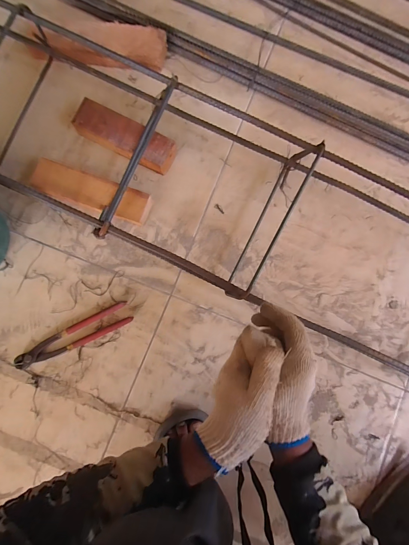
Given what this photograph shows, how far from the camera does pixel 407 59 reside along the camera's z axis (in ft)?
1.93

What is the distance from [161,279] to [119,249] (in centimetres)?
10.6

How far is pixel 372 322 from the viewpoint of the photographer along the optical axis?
0.54 m

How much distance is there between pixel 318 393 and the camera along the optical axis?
0.53m

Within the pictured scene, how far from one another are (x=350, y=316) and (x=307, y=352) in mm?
288

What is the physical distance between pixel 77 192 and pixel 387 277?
0.65 meters

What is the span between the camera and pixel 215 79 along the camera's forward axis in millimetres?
577

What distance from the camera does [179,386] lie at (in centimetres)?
51.3

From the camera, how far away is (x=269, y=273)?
542mm

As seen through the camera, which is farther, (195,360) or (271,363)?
(195,360)

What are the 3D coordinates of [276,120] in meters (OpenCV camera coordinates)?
(0.156, -0.331, 0.574)

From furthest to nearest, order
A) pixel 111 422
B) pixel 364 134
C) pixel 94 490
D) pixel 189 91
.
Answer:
pixel 364 134 > pixel 111 422 > pixel 189 91 > pixel 94 490

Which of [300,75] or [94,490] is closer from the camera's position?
[94,490]

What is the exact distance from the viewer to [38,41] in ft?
1.65

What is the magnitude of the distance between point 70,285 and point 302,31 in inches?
29.39

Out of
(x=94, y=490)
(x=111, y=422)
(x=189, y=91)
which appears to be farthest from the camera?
(x=111, y=422)

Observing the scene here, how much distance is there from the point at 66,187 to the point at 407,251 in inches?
27.75

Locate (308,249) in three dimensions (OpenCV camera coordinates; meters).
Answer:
(0.218, -0.049, 0.550)

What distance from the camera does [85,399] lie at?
508 mm

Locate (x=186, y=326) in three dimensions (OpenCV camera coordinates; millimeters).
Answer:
(-36, 107, 526)

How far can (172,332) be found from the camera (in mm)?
525

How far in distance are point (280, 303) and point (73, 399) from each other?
446mm

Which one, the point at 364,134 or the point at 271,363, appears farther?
the point at 364,134
